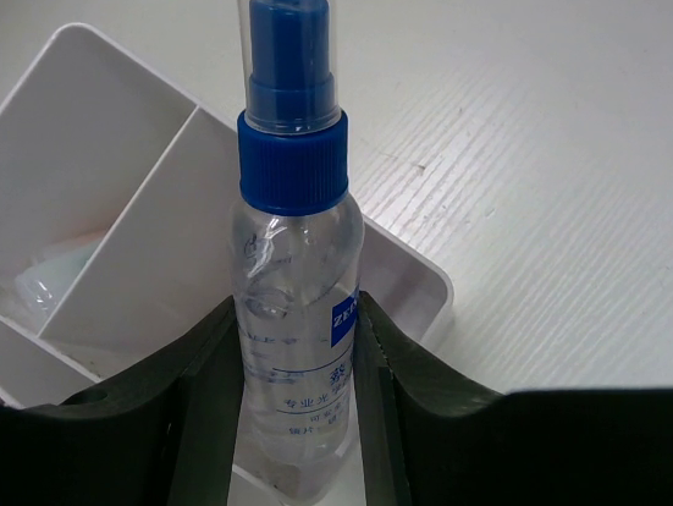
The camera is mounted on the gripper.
Could you check if the spot at pixel (126,394) is closer to the camera than 0.03 metres?
[1] Yes
[2] No

2

Pick the farther one: the spot at pixel (468,191) or the spot at pixel (340,262).
[1] the spot at pixel (468,191)
[2] the spot at pixel (340,262)

1

distance camera the spot at pixel (556,54)
[1] 0.50 metres
[2] 0.25 metres

2

Check the photo: how much farther is the spot at pixel (611,98) than the spot at pixel (347,235)?
[1] 0.07 metres
[2] 0.13 metres

2

Tell me the distance from the viewpoint to the spot at pixel (4,3).
[1] 0.82 metres
[2] 1.80 metres
[3] 0.37 metres
[4] 0.17 metres

3

What's the 3D distance the spot at pixel (556,54) to the spot at pixel (611,98)?
[1] 0.04 metres
[2] 0.02 metres

1

